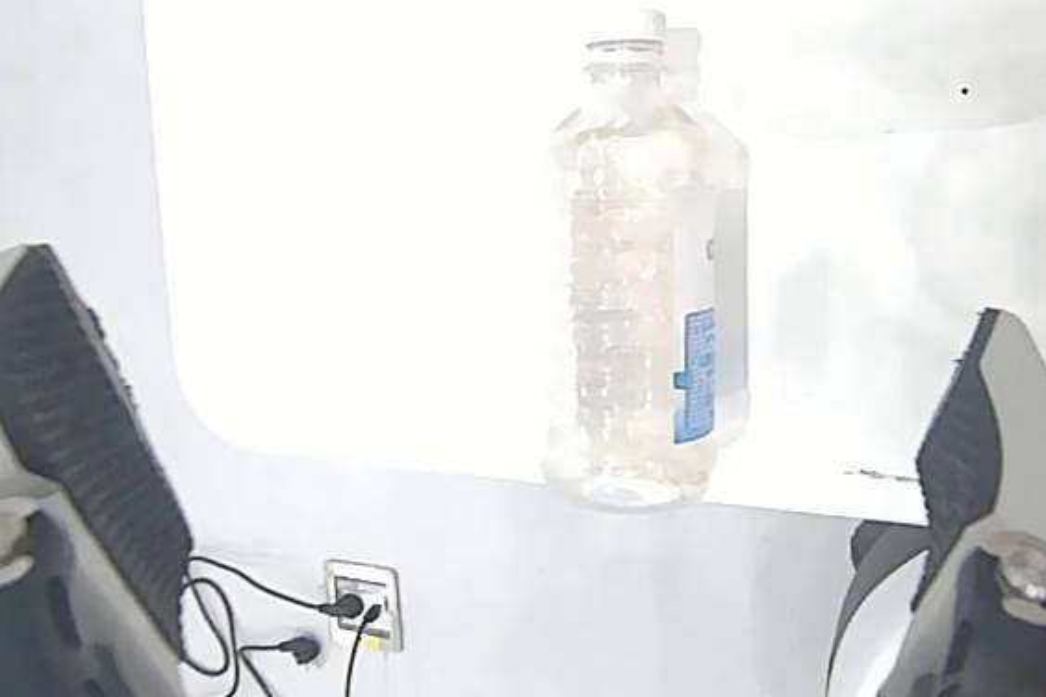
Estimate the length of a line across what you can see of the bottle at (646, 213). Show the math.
Actual size ≈ 17.9 cm
Opposite edges: (641, 507), (650, 12)
Size in pixels = √((650 - 641)² + (507 - 12)²) = 495 px
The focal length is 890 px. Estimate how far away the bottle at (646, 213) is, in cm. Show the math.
Depth = focal length · actual size / size in pixels = 890 · 17.9 / 495 = 32.2 cm
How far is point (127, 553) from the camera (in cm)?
9.9
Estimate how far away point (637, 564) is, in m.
1.020
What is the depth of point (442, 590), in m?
1.116
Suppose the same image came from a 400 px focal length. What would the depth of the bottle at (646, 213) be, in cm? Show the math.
Depth = focal length · actual size / size in pixels = 400 · 17.9 / 495 = 14.5 cm
